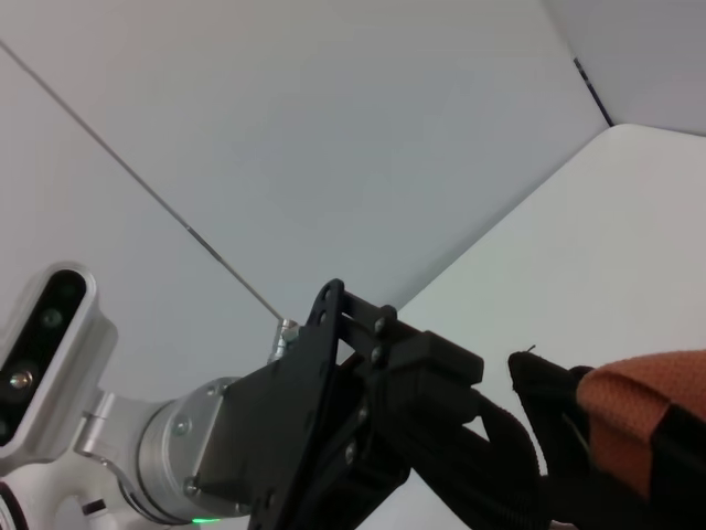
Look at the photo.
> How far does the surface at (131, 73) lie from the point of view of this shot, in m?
0.567 m
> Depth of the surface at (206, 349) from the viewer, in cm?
68.1 cm
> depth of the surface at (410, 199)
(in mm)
685 mm
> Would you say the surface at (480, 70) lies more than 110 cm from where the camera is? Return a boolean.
False
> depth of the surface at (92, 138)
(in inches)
22.7 in
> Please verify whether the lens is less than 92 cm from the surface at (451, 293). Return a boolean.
True
